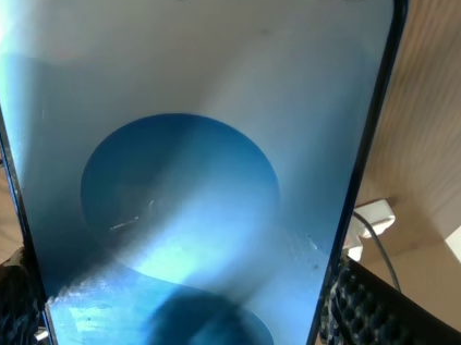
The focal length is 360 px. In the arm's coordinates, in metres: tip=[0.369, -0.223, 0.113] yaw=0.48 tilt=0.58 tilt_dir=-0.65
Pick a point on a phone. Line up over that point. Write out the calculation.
Phone: at (185, 71)
Where the gripper would land: (181, 274)
Gap right in the image ≈ 0.008 m
Gap up in the image ≈ 0.049 m
Image right, in the arm's axes = (cos(yaw), sin(yaw)) = (cos(0.48), sin(0.48)) = (0.887, 0.462)
Image up, in the arm's axes = (-sin(yaw), cos(yaw)) = (-0.462, 0.887)
Move = gap right × image right + gap up × image up = 0.008 × (0.887, 0.462) + 0.049 × (-0.462, 0.887) = (-0.016, 0.047) m
New position = tip + move = (0.369, -0.223) + (-0.016, 0.047) = (0.353, -0.176) m
Distance to move = √((-0.016)² + 0.047²) = 0.050 m
Lined up before the move (within 0.02 m)? 0.050 ≥ 0.02, so no
